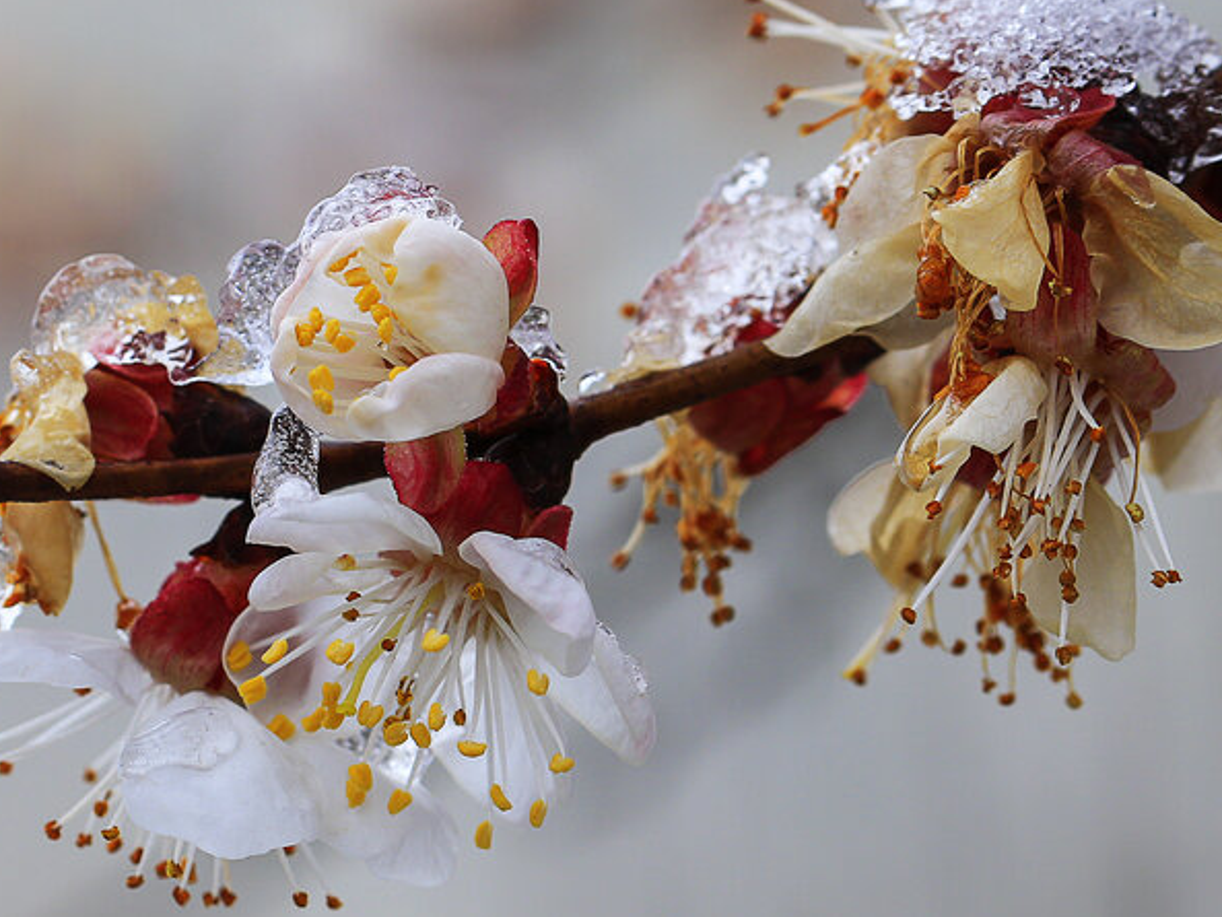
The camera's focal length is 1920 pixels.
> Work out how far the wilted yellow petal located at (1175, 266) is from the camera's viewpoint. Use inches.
roughly 4.3 in
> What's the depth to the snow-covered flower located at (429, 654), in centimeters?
roughly 11.1 cm
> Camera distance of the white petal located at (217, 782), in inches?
roughly 4.2 in
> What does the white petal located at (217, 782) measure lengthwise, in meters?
roughly 0.012 m
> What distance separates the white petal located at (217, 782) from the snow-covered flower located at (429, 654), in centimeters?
roughly 1.4 cm
